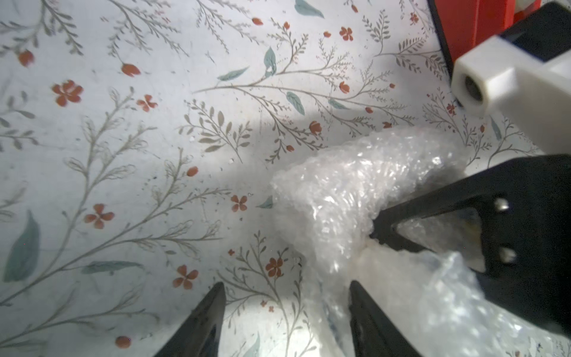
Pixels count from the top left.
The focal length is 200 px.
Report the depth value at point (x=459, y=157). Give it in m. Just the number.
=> 0.13
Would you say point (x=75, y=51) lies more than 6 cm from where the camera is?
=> Yes.
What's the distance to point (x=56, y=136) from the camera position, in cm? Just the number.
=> 13
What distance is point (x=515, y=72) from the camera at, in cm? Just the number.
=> 10
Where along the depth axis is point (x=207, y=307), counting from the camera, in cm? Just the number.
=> 8
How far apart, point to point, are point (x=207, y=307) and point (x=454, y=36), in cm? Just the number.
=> 34
